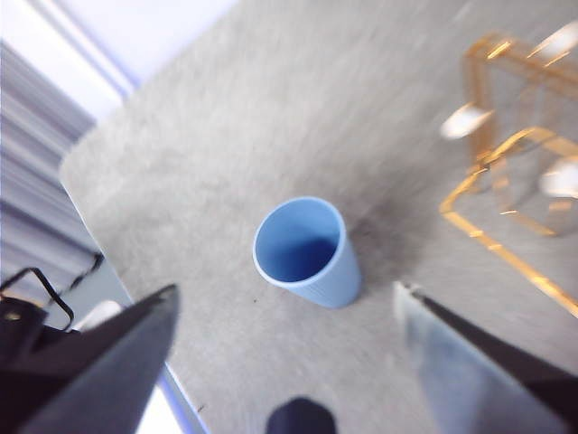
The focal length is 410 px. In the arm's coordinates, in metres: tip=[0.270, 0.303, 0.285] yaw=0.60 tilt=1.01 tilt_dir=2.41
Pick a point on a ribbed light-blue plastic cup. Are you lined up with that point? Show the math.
Ribbed light-blue plastic cup: at (303, 253)
Where the gripper would land if it went straight down: (404, 414)
Error right in the picture ≈ -0.075 m
Error up in the picture ≈ 0.145 m
Picture right, in the arm's axes = (cos(yaw), sin(yaw)) = (cos(0.60), sin(0.60)) = (0.825, 0.565)
Picture up, in the arm's axes = (-sin(yaw), cos(yaw)) = (-0.565, 0.825)
Move = error right · picture right + error up · picture up = -0.075 · (0.825, 0.565) + 0.145 · (-0.565, 0.825) = (-0.144, 0.077) m
Target = tip + move = (0.270, 0.303) + (-0.144, 0.077) = (0.126, 0.380) m
Length of the move = √((-0.144)² + 0.077²) = 0.163 m
Lined up (within 0.02 m)? 0.163 ≥ 0.02, so no
